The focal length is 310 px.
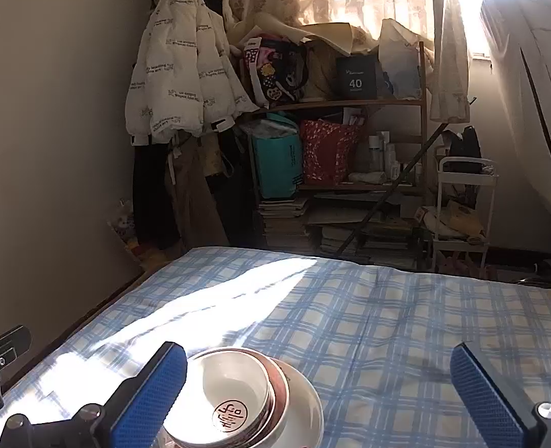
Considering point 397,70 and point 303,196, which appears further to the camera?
point 303,196

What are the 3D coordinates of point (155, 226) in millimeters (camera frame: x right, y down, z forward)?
(-510, 4, 1267)

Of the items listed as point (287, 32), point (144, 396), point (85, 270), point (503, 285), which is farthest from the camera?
point (85, 270)

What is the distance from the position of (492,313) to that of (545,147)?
51.1 centimetres

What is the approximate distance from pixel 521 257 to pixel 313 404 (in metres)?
1.420

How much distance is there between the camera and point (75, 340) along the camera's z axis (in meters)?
0.500

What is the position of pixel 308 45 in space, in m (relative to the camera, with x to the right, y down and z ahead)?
(0.104, -0.693, 1.074)

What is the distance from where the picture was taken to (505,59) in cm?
62.8

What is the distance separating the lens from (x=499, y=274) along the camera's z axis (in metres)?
1.144

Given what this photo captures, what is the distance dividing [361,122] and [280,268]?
76.9 centimetres

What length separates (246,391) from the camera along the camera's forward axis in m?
0.291

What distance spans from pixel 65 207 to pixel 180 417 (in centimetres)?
120.5

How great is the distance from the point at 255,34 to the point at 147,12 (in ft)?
2.342

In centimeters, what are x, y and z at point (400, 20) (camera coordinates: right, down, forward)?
(47.8, -87.1, 103.8)

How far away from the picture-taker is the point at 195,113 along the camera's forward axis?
0.985 metres

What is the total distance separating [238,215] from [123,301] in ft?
2.680

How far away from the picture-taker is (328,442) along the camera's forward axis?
0.905ft

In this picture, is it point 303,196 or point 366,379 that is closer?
point 366,379

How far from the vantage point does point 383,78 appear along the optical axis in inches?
41.15

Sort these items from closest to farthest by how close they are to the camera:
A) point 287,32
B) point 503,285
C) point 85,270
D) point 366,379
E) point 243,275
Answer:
point 366,379
point 503,285
point 243,275
point 287,32
point 85,270

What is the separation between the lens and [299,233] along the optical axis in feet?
4.275

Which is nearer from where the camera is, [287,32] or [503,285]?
[503,285]

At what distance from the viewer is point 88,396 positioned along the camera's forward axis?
14.05 inches
